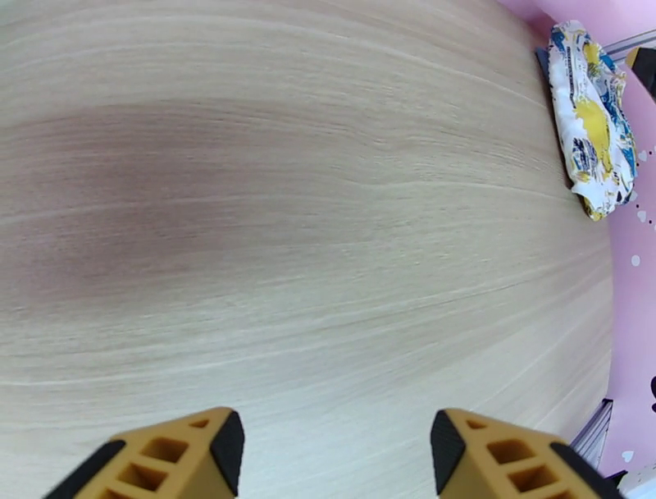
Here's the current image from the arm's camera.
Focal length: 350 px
The z-distance from the camera to the cloth seen at (x=594, y=123) is 34.9 centimetres.
The range from the camera to the surface at (x=193, y=137) is 17.3 centimetres.
In camera coordinates, the surface at (x=539, y=258) has a depth of 31.8 centimetres.
Between the surface at (x=358, y=326) and the surface at (x=263, y=341), the greater distance from the camera belongs to the surface at (x=358, y=326).
